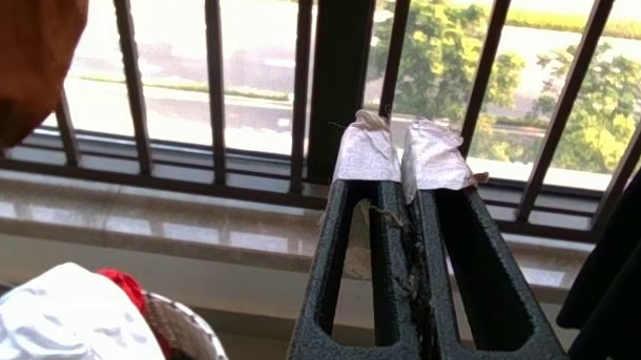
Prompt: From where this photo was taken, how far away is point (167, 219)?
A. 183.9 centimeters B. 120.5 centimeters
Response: B

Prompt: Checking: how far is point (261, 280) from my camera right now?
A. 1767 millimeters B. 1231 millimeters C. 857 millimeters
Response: B

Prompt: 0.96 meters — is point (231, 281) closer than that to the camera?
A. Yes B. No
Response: B

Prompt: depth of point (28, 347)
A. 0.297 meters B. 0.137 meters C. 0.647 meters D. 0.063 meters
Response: C

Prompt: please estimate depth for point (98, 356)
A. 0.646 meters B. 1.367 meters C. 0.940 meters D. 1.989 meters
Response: A

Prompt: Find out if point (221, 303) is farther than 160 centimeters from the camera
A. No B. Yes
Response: A

